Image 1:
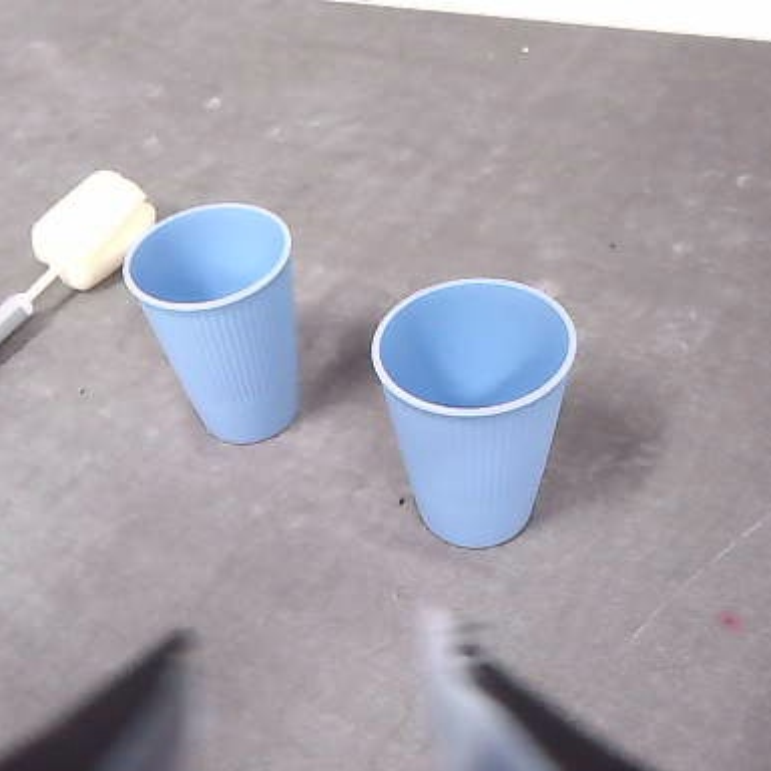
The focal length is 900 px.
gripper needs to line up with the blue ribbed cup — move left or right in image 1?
left

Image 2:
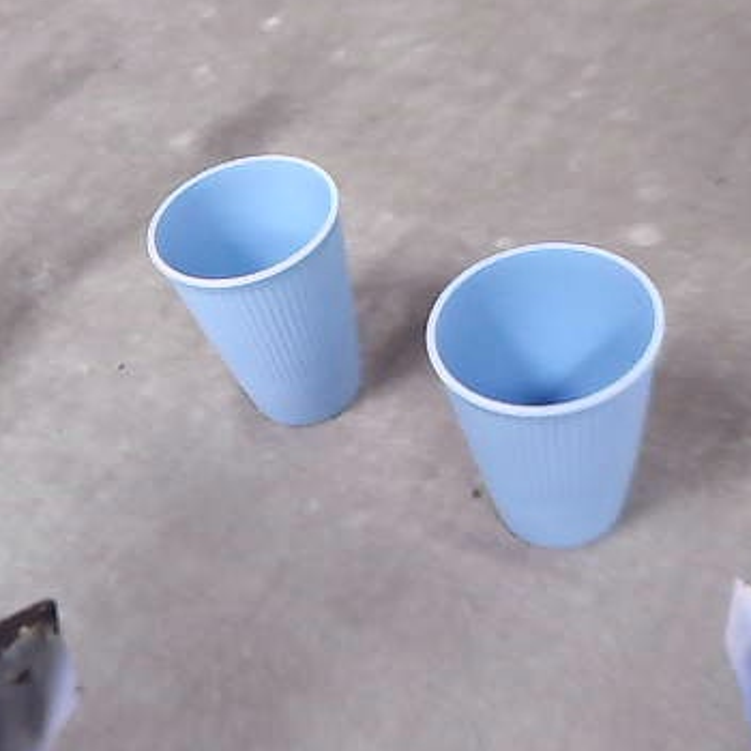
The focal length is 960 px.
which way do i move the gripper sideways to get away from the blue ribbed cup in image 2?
right

